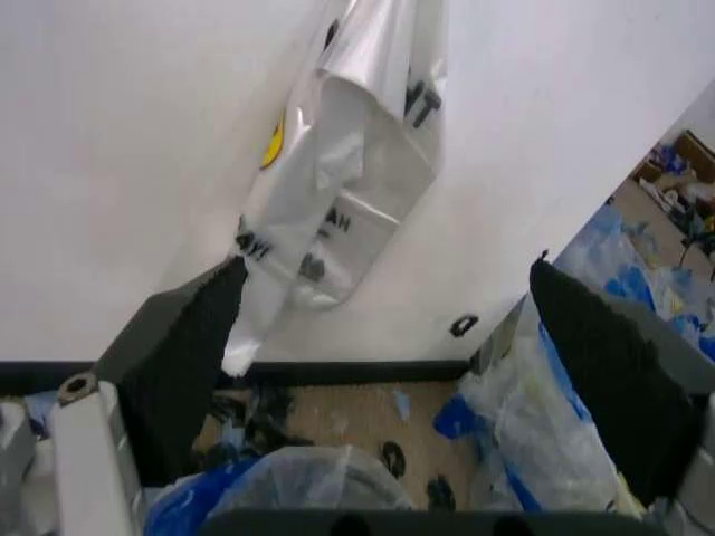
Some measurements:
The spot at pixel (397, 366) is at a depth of 73.2 centimetres.
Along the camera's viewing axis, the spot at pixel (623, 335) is 8.7 centimetres out.
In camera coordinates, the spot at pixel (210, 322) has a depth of 10.3 centimetres.
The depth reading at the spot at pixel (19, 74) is 26.6 centimetres.
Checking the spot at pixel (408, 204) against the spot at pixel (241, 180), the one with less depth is the spot at pixel (241, 180).
